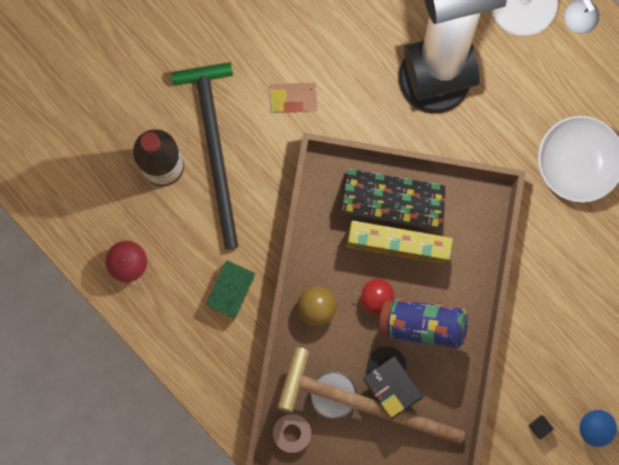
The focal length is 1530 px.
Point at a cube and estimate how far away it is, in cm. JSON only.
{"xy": [541, 426], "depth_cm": 271.7}
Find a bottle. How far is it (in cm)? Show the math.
Pixel: (159, 157)
Opposite edges: (139, 167), (177, 148)
Span in the image = √((177 − 139)² + (167 − 148)²) = 42 px
Actual span ≈ 7.1 cm
Distance from the camera = focal length × actual span / span in the image = 1530 × 7.1 / 42 = 258.6 cm
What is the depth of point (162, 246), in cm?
276.0
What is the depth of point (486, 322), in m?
2.758
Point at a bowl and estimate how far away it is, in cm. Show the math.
Pixel: (580, 159)
Opposite edges: (578, 116), (578, 201)
Span in the image = 201 − 116 = 85 px
Actual span ≈ 15.2 cm
Distance from the camera = focal length × actual span / span in the image = 1530 × 15.2 / 85 = 273.6 cm
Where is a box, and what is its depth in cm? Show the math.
Pixel: (393, 387)
Opposite edges: (378, 367), (407, 408)
Span in the image = √((407 − 378)² + (408 − 367)²) = 50 px
Actual span ≈ 8.8 cm
Distance from the camera = focal length × actual span / span in the image = 1530 × 8.8 / 50 = 269.3 cm
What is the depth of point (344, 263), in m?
2.762
